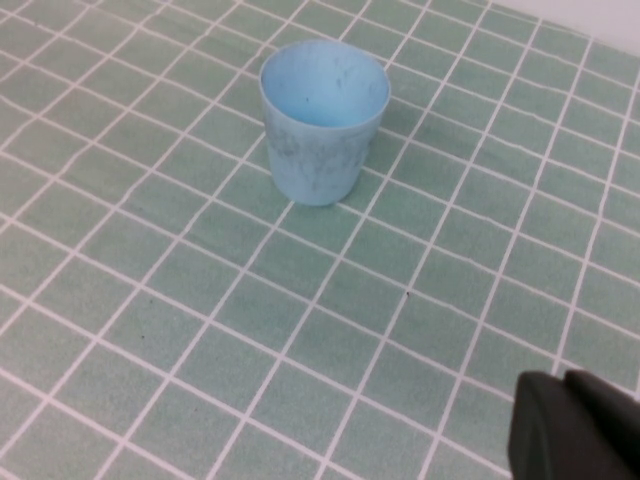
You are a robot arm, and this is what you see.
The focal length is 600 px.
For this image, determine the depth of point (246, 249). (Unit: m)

Looks like 0.377 meters.

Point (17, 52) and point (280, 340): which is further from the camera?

Probably point (17, 52).

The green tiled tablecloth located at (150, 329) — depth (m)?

Estimated at 0.340 meters.

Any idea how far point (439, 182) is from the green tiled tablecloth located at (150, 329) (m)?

It's about 0.223 meters.

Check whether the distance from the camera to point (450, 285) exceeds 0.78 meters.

nope

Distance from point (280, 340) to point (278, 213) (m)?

Estimated: 0.091 meters.

